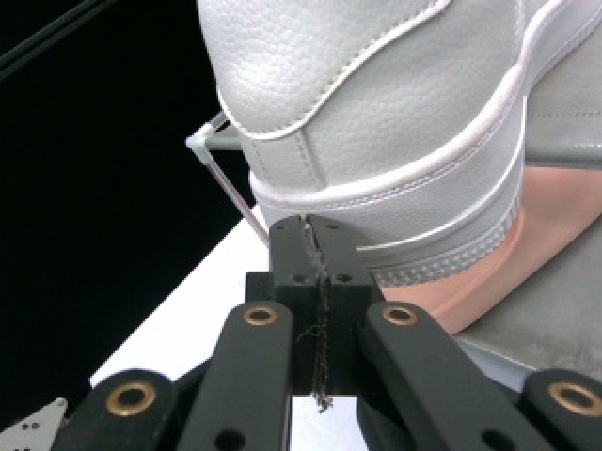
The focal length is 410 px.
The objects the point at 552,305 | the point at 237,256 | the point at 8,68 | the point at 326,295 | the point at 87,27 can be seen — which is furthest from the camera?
the point at 87,27

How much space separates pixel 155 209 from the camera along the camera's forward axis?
1.173 m

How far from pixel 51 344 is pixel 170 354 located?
814mm

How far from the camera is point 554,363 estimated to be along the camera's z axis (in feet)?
0.898

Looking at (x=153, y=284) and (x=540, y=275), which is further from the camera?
(x=153, y=284)

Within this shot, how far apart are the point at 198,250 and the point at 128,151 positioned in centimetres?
38.2

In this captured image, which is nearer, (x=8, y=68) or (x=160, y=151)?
(x=8, y=68)

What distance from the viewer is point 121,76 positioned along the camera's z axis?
102.7 cm

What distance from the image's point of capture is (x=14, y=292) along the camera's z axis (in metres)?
0.978

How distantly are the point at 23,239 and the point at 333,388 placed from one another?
3.709 ft

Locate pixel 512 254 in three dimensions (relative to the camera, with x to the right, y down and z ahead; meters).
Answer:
(0.151, 0.021, 0.306)

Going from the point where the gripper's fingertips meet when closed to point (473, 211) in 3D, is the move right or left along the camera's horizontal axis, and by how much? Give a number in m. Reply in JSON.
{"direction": "right", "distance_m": 0.042}

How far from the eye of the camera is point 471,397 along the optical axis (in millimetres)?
54

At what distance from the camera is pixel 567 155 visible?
5.74 inches

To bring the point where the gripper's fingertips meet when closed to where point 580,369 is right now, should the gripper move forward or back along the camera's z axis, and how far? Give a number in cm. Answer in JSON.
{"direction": "forward", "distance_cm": 15.2}

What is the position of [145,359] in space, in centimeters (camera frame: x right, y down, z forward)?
(-18.9, 16.3, 48.0)

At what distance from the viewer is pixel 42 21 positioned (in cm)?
89.7

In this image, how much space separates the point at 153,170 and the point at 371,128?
114.6 centimetres

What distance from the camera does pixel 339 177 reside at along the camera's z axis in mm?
103

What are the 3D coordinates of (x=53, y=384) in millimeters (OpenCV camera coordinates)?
(-692, 445, 1081)

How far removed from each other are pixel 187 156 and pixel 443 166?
118.0cm

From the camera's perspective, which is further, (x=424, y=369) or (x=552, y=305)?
(x=552, y=305)

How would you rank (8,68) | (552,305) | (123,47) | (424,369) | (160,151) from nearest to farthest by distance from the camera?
(424,369)
(552,305)
(8,68)
(123,47)
(160,151)

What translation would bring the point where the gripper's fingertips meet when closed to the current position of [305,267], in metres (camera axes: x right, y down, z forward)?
(0.001, 0.001, -0.025)

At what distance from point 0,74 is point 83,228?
0.409 metres

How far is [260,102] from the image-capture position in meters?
0.095

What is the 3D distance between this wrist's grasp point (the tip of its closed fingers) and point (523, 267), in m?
0.257
